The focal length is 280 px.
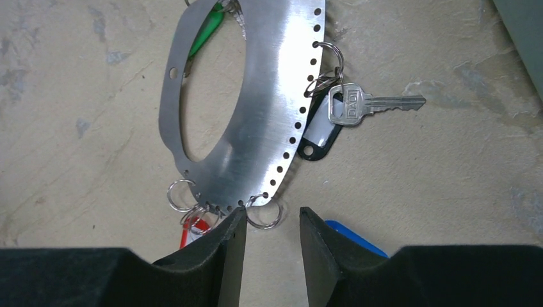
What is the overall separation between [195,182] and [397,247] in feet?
0.452

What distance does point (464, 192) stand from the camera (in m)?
0.146

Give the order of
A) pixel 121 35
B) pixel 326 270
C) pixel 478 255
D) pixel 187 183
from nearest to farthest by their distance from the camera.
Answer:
pixel 478 255 < pixel 326 270 < pixel 187 183 < pixel 121 35

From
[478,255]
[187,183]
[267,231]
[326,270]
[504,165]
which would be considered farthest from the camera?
[187,183]

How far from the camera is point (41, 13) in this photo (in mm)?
280

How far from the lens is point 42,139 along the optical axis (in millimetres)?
269

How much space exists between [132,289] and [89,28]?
0.298 meters

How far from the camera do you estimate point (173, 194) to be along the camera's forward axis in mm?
211

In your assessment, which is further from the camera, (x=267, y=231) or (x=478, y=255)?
(x=267, y=231)

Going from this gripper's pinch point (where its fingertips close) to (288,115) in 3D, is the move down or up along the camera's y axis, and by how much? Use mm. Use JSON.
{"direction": "up", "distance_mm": 52}

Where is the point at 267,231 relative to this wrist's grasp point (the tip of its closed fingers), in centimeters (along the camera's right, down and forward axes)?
(-0.4, 2.2, 3.5)

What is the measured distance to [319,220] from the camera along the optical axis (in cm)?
11.8

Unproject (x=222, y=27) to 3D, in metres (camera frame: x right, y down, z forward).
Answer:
(-0.040, -0.096, 0.203)

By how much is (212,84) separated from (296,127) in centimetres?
7.5

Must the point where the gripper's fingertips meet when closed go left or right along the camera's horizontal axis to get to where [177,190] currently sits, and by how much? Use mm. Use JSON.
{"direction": "left", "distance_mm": 73}

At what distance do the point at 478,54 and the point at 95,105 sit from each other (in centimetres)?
28.6

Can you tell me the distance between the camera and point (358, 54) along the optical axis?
0.553 feet

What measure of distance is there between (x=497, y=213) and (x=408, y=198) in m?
0.042

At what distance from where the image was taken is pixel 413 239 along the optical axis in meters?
0.153

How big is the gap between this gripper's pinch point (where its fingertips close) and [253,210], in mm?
42

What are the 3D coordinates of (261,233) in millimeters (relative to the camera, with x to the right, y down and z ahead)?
(-10, 51, 184)

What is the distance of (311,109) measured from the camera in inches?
6.72

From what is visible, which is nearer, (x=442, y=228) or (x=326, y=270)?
(x=326, y=270)

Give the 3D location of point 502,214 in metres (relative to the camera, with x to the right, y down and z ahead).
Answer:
(0.115, 0.029, 0.140)

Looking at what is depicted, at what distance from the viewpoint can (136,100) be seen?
0.229 m

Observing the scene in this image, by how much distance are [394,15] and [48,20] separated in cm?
32.3
